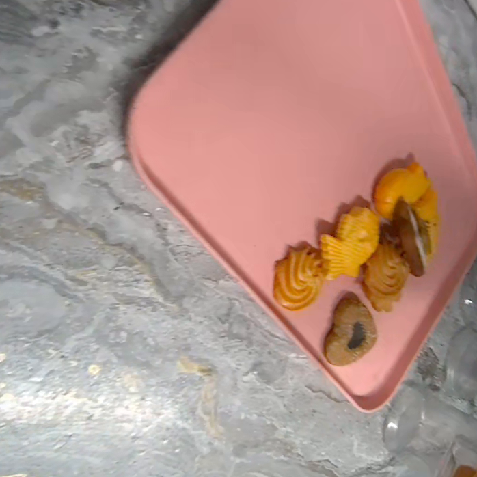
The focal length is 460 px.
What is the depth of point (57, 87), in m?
0.207
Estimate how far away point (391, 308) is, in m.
0.359
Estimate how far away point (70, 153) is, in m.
0.216
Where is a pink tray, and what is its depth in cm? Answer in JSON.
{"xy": [300, 94], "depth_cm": 28.1}
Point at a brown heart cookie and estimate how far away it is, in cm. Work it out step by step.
Location: (350, 339)
Edges: (342, 364), (362, 302)
Size in pixels = sqrt((362 - 342)^2 + (364 - 302)^2) = 65 px
Physical size: about 4.6 cm
Distance = focal length * physical size / size in pixels = 460 * 4.6 / 65 = 32.6 cm
